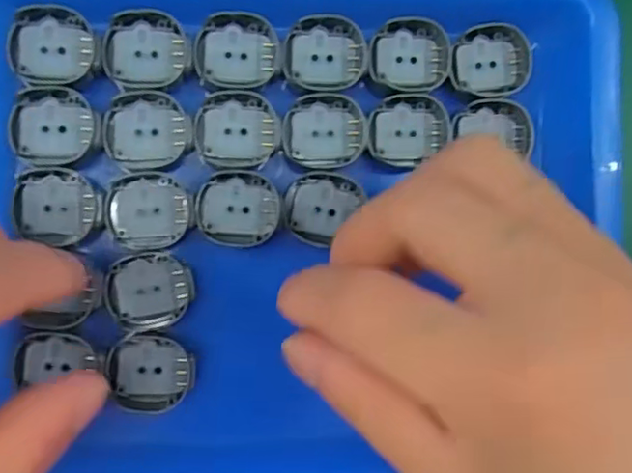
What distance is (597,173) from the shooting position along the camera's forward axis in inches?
8.52

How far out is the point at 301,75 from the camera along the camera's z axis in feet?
0.704

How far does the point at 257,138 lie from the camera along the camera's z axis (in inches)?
8.37

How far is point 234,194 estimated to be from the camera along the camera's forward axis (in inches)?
8.30

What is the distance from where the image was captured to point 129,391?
0.205 m

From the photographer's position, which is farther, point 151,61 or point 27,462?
point 151,61

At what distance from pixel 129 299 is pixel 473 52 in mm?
148

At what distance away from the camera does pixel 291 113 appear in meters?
0.214

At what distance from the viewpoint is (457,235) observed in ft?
0.492

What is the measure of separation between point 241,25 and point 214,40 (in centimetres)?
1.1

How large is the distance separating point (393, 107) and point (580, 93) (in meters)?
0.064

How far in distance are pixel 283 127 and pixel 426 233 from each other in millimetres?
79

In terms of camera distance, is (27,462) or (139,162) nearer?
(27,462)

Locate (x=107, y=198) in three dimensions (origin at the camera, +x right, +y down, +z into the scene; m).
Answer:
(-0.069, -0.013, 0.203)

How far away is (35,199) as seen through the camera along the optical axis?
199 millimetres

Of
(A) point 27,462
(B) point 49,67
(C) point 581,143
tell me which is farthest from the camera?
(C) point 581,143

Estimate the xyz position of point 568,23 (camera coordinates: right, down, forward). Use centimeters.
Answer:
(8.6, -7.3, 21.8)

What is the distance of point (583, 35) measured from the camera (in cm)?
21.7

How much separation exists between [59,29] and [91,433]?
13.0cm

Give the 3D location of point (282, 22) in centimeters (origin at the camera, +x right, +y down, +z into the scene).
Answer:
(-1.1, -7.3, 21.1)

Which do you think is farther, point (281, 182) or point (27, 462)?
point (281, 182)

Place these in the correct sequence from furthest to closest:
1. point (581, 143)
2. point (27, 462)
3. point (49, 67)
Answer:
1. point (581, 143)
2. point (49, 67)
3. point (27, 462)

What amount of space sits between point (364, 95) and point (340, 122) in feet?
0.042
